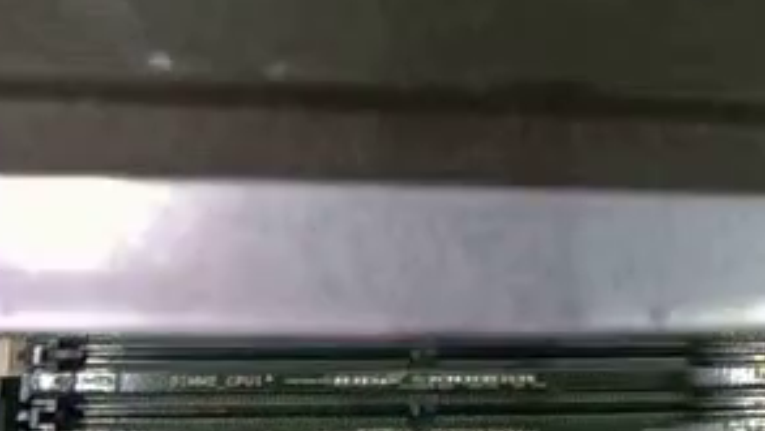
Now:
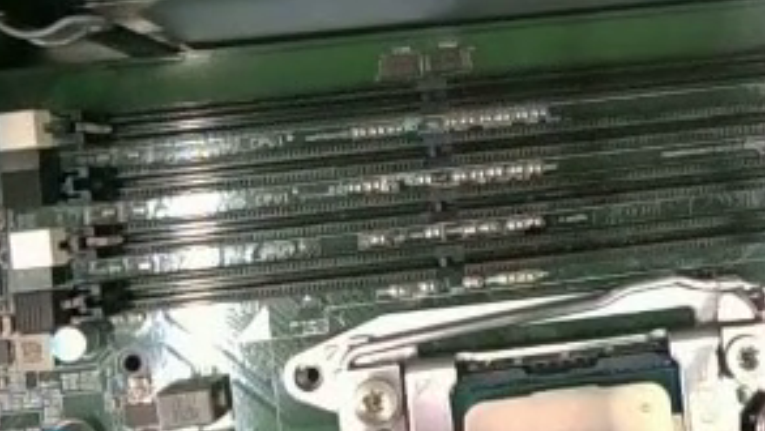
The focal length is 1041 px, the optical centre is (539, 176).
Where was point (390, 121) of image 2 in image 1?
[375, 371]
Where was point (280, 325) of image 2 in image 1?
out of view
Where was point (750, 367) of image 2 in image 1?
out of view
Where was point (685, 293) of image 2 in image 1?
out of view
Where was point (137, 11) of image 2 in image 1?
hidden
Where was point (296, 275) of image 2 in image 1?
out of view
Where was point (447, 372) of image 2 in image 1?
out of view
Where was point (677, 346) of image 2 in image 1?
out of view
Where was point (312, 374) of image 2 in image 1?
out of view
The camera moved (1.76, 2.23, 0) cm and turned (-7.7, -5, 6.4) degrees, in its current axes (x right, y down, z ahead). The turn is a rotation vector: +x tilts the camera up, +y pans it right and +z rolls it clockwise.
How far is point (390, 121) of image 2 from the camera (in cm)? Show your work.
Match in image 1: (375, 371)
Lens distortion: small
Without the rotation = (375, 371) rotated by (7.7, 5, -6.4) degrees = (483, 240)
Disparity in y = 240 - 121 = 119 px
Pixels from centre = 240 - 176 = 64 px
Depth = (focal length * move down - pixels from centre * move ahead) / disparity = (1041 * 2.23 - 64 * 0) / 119 = (2321.43 - 0) / 119 = 2321.43 / 119 = 19.5 cm
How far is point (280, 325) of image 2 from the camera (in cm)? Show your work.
Match in image 1: out of view, so can't triangulate
Depth ~ 19.3 cm
